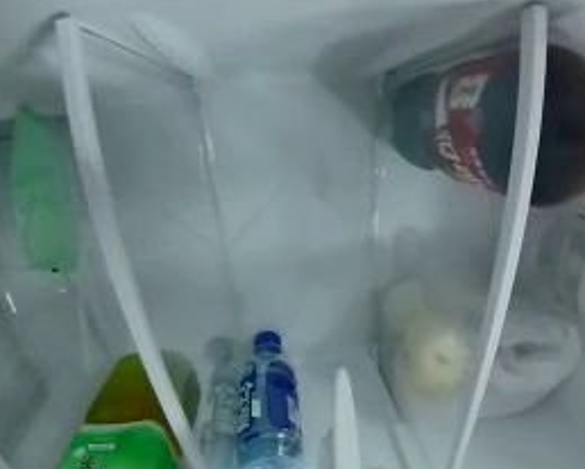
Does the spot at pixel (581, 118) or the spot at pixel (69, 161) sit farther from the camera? spot at pixel (69, 161)
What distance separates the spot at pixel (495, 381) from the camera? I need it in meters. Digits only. 0.31
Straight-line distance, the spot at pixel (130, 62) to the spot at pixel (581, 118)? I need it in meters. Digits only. 0.28
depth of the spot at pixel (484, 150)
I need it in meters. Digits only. 0.19
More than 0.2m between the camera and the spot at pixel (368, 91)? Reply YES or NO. YES
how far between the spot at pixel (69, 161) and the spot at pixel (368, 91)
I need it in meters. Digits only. 0.34
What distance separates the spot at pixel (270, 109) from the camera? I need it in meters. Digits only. 0.40
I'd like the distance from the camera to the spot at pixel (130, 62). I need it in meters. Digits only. 0.23
